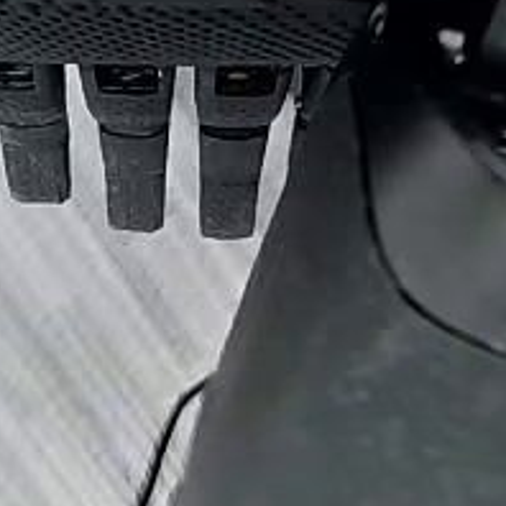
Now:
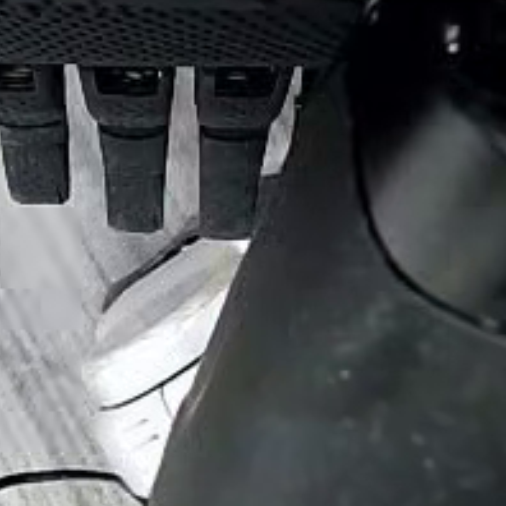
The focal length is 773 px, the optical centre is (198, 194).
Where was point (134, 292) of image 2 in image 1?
hidden
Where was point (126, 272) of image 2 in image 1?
hidden
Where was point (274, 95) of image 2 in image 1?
on the gripper
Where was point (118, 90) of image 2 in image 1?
on the gripper
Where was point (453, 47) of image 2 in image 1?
on the gripper
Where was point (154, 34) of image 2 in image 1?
on the gripper
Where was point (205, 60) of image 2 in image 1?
on the gripper
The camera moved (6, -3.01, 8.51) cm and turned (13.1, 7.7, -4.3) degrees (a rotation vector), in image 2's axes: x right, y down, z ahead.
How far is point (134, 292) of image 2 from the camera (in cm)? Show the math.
Match in image 1: hidden, so can't triangulate
Depth by eye ≈ 58.9 cm
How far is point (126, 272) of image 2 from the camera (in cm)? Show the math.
Match in image 1: hidden, so can't triangulate
Depth by eye ≈ 59.4 cm
